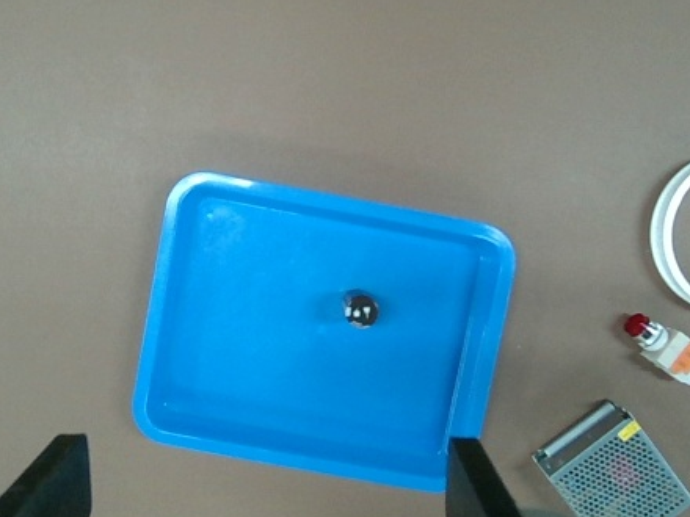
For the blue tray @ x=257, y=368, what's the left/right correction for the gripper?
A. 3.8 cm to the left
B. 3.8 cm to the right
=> A.
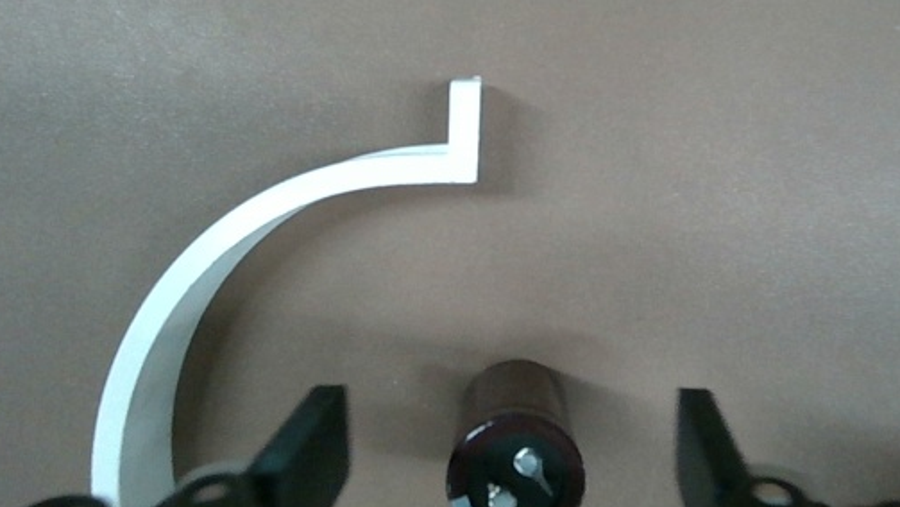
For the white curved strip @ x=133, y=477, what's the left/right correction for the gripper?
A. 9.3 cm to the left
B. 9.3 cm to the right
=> A.
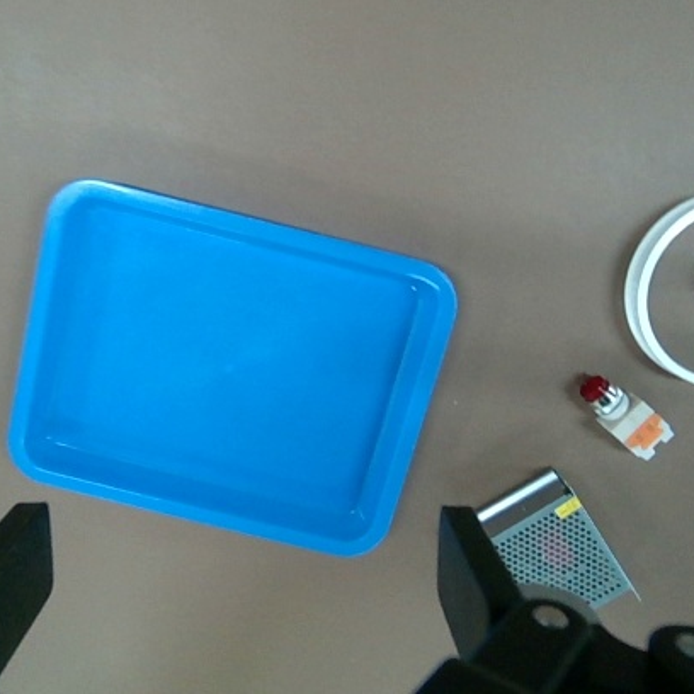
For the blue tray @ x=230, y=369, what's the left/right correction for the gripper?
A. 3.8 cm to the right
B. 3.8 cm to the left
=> B.
